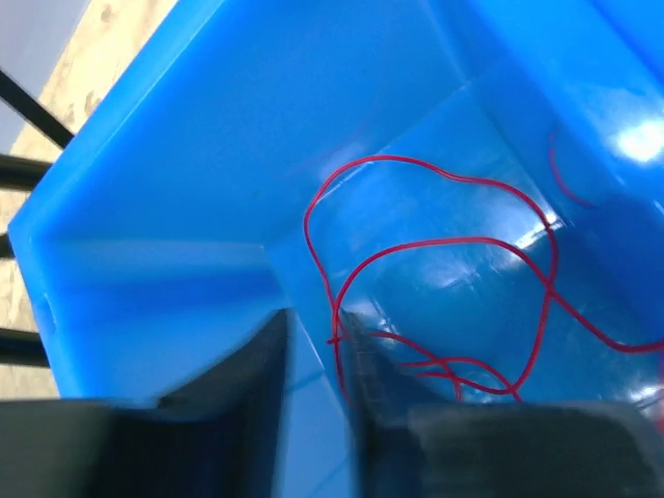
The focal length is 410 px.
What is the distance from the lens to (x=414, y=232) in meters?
0.177

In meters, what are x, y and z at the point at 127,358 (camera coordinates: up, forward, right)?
(-0.035, 0.132, -0.069)

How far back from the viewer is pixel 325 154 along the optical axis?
161mm

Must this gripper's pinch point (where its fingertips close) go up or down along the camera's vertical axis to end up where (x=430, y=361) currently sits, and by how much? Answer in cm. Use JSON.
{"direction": "down", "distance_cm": 2.3}

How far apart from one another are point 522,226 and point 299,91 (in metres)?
0.098

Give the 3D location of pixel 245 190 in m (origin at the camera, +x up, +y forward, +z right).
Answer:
(0.024, 0.156, -0.036)

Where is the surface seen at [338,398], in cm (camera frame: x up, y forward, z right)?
(-7.2, 19.7, 0.0)

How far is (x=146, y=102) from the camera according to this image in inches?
3.93

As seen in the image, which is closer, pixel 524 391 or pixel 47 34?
pixel 524 391

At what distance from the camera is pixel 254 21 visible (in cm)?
9.2

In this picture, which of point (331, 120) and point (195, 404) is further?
point (331, 120)

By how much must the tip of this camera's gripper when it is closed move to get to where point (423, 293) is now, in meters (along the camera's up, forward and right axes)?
(0.007, 0.027, 0.045)

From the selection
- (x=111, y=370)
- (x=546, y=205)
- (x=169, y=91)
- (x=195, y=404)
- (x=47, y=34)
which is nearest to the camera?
(x=195, y=404)

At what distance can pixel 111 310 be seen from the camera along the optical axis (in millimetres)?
136

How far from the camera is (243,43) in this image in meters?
0.096

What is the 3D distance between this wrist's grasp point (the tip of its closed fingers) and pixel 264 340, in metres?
0.040

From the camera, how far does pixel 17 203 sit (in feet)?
1.139

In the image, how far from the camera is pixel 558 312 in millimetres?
151

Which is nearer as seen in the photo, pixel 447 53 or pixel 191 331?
pixel 447 53

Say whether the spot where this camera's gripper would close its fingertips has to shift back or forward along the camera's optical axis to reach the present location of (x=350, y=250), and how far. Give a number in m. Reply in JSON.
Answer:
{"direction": "forward", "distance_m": 0.043}

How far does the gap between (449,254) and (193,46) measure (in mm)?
122

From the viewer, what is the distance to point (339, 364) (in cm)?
19.5

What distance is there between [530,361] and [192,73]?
0.151 meters

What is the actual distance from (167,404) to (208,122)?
7.8 cm

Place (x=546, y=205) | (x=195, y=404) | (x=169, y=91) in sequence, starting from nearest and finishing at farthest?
(x=195, y=404), (x=169, y=91), (x=546, y=205)

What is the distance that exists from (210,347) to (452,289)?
10.2cm

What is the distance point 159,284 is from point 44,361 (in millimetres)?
54
